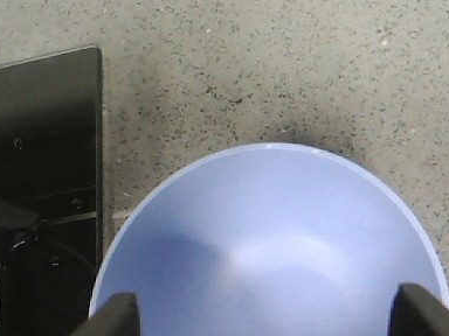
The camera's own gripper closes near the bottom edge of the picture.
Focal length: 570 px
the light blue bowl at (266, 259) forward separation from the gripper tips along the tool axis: 17.0 cm
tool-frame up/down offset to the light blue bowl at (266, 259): down: 7.8 cm
